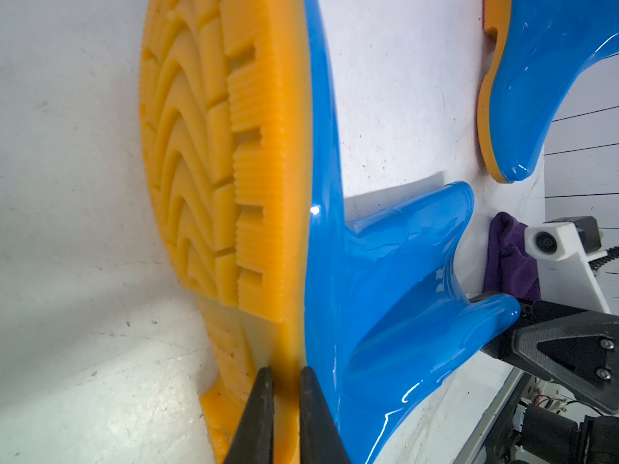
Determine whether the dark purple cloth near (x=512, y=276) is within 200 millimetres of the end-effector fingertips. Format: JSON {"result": false}
